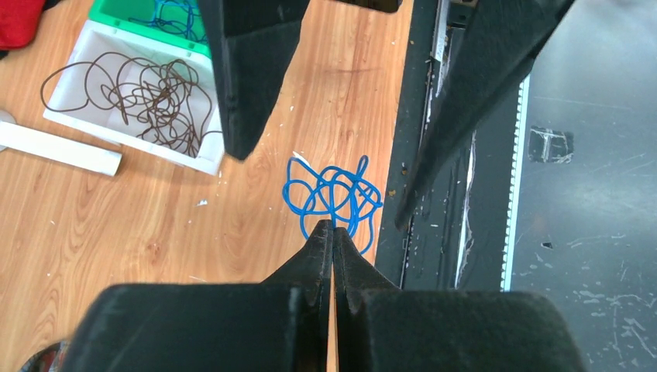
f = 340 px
The white tray seen at 78,116 appears at a camera distance of 367 millimetres.
Pixel 159,258 has a depth from the camera of 413 millimetres.
From where the picture was taken, pixel 277,235 is about 417 millimetres away.
Pixel 390,45 sits 452 millimetres from the camera.
Pixel 556,195 has a depth from the camera of 420 millimetres.
